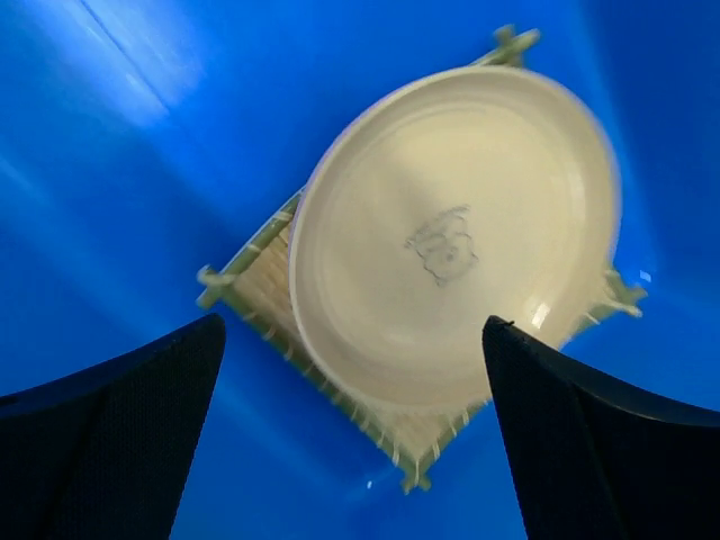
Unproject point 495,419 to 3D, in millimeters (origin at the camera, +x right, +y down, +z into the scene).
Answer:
(94, 114, 330)

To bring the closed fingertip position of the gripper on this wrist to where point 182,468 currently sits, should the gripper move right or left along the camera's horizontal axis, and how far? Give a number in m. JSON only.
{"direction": "left", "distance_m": 0.044}

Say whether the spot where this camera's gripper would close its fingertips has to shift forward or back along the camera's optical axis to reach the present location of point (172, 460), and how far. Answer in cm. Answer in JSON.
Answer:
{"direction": "back", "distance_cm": 3.9}

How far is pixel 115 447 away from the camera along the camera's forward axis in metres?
0.086

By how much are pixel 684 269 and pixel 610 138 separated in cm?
11.4

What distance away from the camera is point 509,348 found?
0.120 m

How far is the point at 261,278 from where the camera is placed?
0.787ft

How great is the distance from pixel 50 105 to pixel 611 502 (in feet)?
0.832

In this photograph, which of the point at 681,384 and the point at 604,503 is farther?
the point at 681,384

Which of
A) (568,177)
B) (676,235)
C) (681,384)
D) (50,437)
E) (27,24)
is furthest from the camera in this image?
(676,235)

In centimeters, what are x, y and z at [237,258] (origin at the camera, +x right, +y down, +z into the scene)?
(-6.9, -0.5, 23.1)

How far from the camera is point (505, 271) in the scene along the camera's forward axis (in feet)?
0.939

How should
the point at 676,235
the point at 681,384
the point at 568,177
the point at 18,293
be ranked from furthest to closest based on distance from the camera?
the point at 676,235
the point at 681,384
the point at 568,177
the point at 18,293

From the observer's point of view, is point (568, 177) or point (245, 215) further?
point (568, 177)

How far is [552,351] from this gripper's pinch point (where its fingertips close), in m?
0.066

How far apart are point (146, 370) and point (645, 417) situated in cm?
9.6

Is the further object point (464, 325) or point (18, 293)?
point (464, 325)

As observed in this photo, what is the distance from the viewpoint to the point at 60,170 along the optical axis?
0.690 ft

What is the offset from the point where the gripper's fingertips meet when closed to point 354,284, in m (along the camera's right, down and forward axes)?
(-0.003, -0.009, 0.108)

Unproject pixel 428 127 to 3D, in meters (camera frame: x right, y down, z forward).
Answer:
(0.030, -0.072, 0.228)

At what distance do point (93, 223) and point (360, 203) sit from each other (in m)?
0.136

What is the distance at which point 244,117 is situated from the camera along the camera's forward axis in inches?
8.92

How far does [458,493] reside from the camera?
309 mm

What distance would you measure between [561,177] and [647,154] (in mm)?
74

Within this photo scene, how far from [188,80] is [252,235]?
84 millimetres

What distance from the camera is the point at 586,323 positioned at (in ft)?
1.085

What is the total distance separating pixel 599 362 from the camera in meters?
0.320
